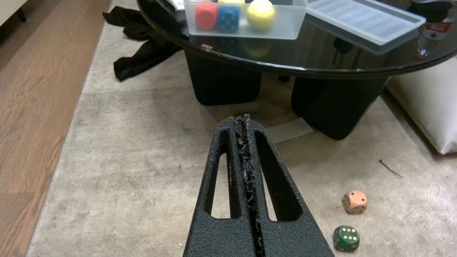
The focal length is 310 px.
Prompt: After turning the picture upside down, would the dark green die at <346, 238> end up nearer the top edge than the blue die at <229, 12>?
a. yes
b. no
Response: a

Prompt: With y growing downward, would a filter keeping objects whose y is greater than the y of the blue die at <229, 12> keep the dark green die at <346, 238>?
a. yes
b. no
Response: a

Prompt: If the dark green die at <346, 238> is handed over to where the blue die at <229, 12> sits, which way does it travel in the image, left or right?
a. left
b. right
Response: a

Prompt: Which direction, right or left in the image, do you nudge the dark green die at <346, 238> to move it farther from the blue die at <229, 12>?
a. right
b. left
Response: a

